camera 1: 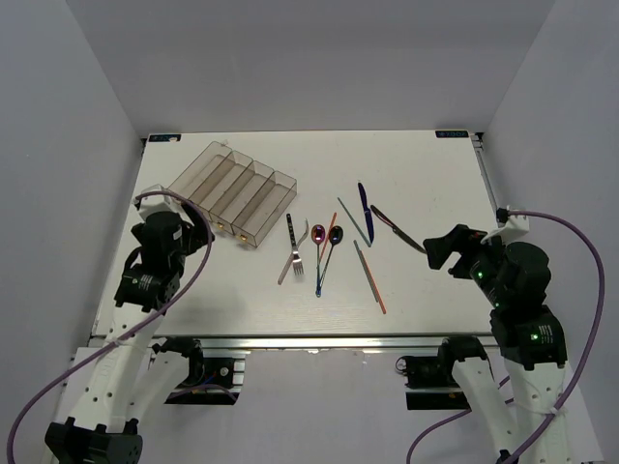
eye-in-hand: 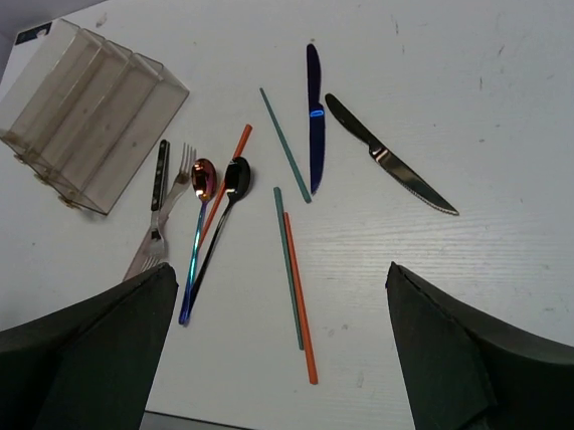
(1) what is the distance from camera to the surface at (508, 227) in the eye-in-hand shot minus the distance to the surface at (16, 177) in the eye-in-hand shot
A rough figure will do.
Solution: -358 millimeters.
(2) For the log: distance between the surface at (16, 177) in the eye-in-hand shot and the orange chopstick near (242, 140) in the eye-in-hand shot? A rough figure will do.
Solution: 469 millimeters.
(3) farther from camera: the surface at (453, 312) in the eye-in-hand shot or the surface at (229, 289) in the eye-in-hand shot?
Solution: The surface at (229, 289) in the eye-in-hand shot.
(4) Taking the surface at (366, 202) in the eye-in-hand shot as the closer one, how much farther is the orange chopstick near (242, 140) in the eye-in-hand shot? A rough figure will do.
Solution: 96 millimeters.
